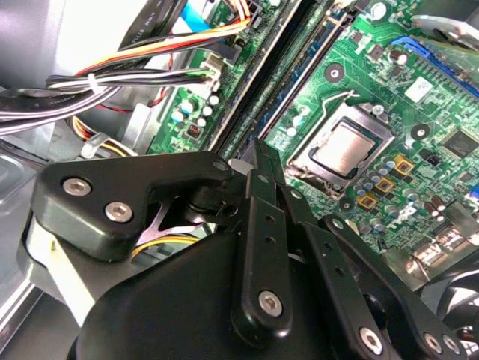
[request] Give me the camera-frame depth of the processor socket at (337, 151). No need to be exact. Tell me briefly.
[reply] The camera is 207mm from the processor socket at (337, 151).
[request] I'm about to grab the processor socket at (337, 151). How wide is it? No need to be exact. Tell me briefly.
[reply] Maybe 65mm.
